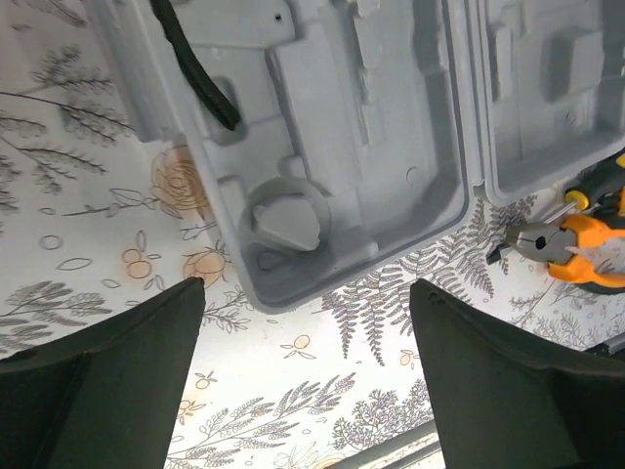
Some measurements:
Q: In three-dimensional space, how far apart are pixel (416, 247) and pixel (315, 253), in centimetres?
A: roughly 4.9 cm
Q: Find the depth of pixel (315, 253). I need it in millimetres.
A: Roughly 175 mm from the viewpoint.
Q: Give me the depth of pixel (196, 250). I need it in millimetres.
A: I'd say 162 mm.
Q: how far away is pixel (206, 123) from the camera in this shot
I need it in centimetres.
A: Roughly 14.0 cm.
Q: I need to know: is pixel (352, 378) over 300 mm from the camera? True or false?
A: False.
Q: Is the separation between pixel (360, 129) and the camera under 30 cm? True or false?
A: True.
